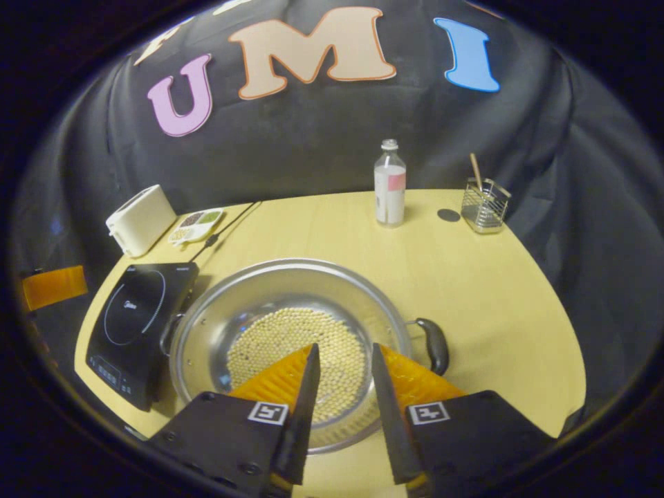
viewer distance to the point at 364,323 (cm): 26.3
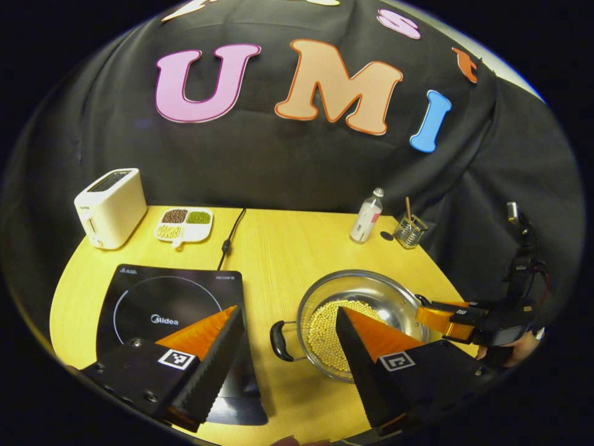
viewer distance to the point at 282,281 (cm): 41.1
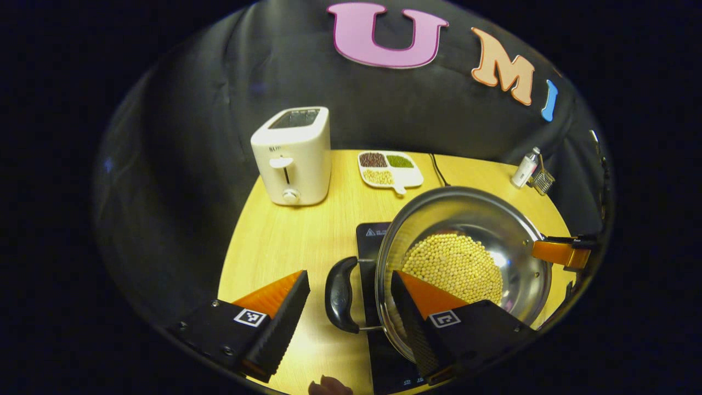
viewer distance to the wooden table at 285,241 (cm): 26.0
